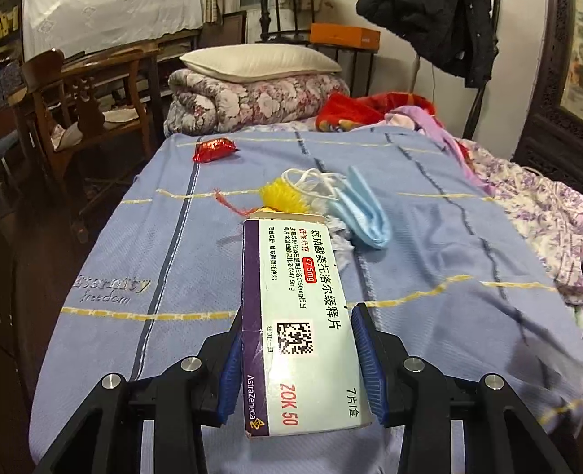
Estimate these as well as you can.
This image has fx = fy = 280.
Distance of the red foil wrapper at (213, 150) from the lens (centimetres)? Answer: 36.0 centimetres
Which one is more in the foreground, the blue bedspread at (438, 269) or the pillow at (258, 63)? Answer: the blue bedspread
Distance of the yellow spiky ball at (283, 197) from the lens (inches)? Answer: 8.9 inches
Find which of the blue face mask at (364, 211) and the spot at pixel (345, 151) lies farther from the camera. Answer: the spot at pixel (345, 151)
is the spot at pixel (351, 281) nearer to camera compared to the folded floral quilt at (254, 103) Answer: yes
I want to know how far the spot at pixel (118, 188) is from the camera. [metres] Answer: 1.236 metres
